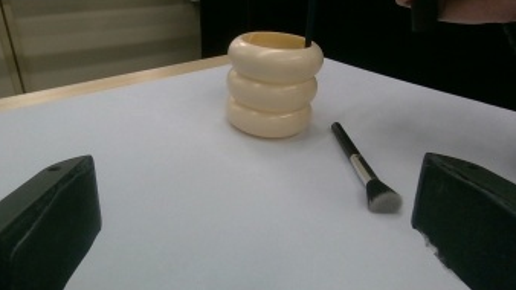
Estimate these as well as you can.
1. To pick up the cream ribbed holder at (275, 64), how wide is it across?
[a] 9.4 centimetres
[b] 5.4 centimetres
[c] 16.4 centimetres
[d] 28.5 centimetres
a
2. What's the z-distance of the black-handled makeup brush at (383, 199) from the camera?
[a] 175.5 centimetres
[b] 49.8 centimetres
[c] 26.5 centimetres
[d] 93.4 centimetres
c
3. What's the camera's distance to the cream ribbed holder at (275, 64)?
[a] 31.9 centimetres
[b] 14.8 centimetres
a
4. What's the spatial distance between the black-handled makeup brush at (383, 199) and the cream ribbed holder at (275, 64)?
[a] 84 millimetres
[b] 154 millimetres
b
